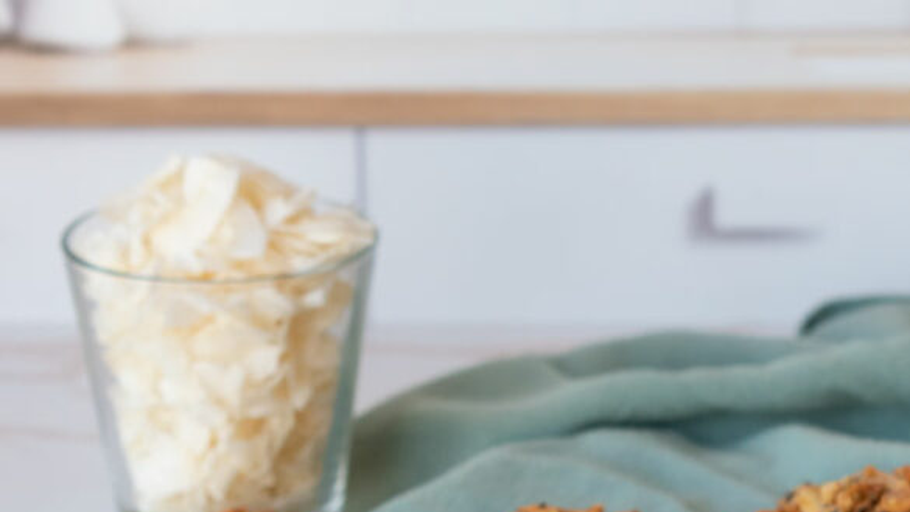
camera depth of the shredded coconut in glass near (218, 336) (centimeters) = 66
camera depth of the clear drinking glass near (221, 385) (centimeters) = 67
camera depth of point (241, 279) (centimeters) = 66
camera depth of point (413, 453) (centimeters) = 74
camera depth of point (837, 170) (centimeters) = 92
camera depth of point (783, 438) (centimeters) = 72
